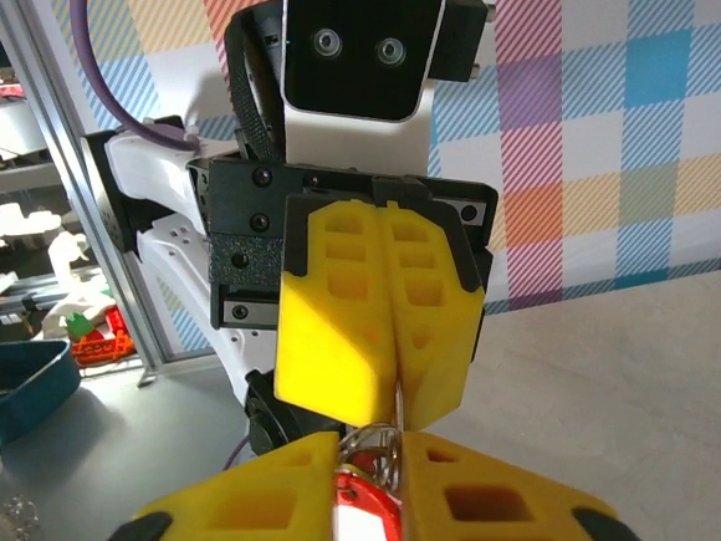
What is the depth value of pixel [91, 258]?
111 cm
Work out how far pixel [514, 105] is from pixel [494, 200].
54 cm
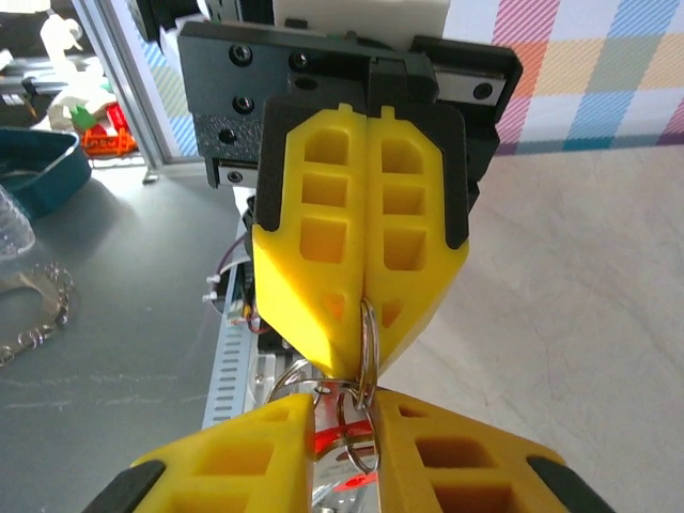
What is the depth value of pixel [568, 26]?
62 cm
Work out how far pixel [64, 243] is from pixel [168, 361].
29 cm
